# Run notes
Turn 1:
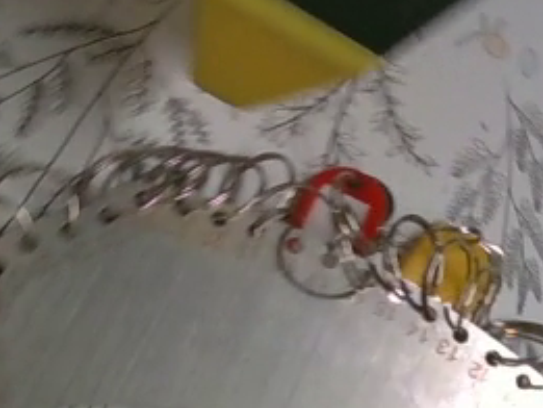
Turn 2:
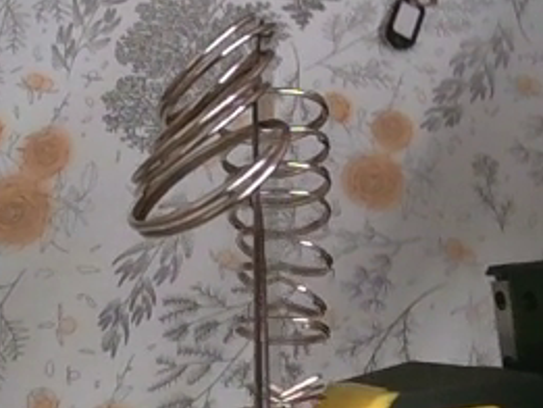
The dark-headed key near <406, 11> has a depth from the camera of 574mm.
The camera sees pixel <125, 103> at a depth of 515mm.
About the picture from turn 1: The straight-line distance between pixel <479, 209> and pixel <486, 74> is 48mm.
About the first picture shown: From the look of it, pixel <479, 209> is 236mm from the camera.
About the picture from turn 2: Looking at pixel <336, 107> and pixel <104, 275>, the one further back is pixel <336, 107>.
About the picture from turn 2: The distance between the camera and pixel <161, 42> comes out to 538mm.
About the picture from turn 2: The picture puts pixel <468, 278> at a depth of 499mm.
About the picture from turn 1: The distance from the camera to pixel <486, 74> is 257mm.
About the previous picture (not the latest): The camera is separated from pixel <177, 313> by 198mm.
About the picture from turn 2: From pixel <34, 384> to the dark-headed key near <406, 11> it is 351mm.
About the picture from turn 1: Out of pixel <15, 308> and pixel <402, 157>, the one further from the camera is pixel <402, 157>.
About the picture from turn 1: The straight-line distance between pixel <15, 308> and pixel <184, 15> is 98mm.
